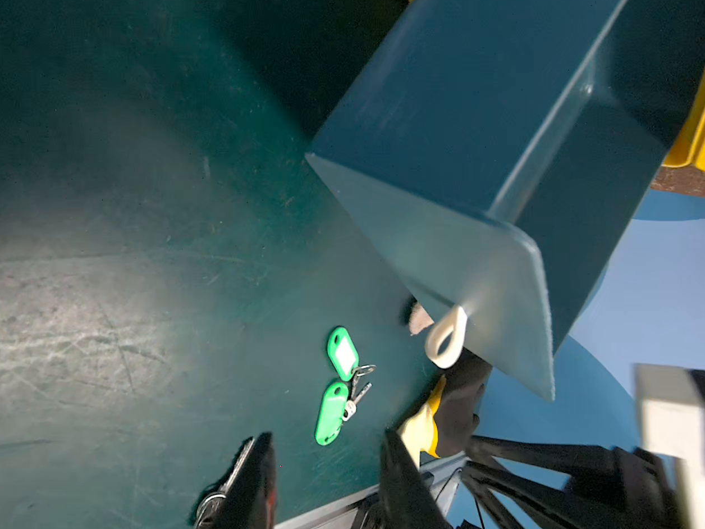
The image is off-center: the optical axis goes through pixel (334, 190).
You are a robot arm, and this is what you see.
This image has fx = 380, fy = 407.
Please provide the x, y, z coordinates, in centimeters, of the white handle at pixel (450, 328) in a frame centered at the closed fingertips of the gripper and aligned with the camera (x forward, y right, z up).
5.8, 4.8, 0.7

Give me the position of the green key tag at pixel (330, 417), taking the gripper's closed fingertip point as the reference, in centimeters along the camera axes (x forward, y right, z up).
19.6, 0.0, -9.6

